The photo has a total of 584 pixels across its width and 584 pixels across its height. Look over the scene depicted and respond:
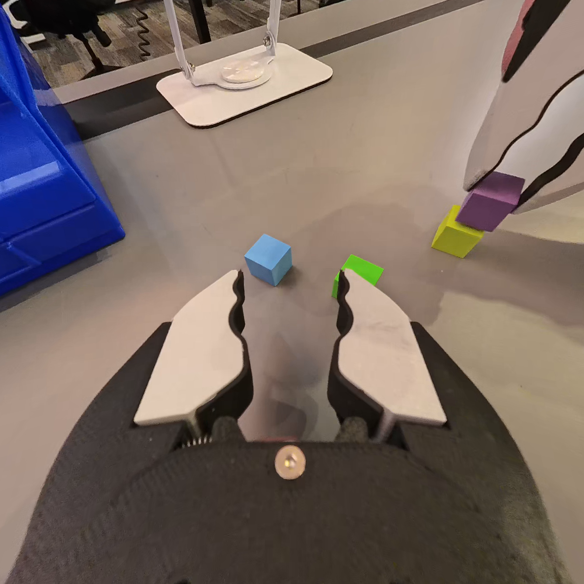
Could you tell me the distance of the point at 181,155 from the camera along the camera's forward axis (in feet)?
0.927

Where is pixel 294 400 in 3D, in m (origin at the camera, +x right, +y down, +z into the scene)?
(0.002, 0.068, 0.155)

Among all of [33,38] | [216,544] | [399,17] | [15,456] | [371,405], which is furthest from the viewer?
[33,38]

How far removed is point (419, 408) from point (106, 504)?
0.224 ft

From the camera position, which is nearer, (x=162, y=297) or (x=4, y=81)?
(x=4, y=81)

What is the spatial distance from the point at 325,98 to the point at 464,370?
358mm

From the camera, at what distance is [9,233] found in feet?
0.524

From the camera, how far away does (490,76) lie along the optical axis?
1.087 ft

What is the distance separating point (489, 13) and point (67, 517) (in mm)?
767

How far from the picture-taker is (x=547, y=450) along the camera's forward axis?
13.6 centimetres

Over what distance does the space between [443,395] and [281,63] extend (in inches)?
19.31

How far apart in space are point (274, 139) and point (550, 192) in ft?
0.842

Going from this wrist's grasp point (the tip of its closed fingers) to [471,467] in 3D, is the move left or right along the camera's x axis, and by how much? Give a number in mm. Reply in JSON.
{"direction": "right", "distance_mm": 38}

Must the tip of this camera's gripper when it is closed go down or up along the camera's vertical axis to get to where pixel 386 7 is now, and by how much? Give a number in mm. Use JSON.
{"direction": "up", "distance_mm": 540}

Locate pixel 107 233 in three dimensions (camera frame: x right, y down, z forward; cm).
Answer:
(-15.9, -5.0, 21.1)

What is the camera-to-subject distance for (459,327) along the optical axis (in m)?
0.171

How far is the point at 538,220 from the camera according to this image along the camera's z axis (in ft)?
0.695

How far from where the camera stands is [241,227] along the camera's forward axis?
226 millimetres

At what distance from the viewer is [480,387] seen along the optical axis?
0.501 ft

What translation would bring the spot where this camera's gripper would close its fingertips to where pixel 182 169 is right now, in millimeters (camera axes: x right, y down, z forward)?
(-121, -125, 128)

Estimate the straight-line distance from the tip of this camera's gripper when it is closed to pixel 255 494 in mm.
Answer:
109

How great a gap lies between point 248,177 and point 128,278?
15.2 cm

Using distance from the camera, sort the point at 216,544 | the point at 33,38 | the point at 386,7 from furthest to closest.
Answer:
the point at 33,38
the point at 386,7
the point at 216,544

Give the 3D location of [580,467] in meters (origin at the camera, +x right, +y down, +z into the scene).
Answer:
(0.155, 0.094, 0.131)

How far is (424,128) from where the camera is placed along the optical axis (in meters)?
0.284

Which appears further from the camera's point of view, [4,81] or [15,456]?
[15,456]

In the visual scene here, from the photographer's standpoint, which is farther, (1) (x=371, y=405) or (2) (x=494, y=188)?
(2) (x=494, y=188)
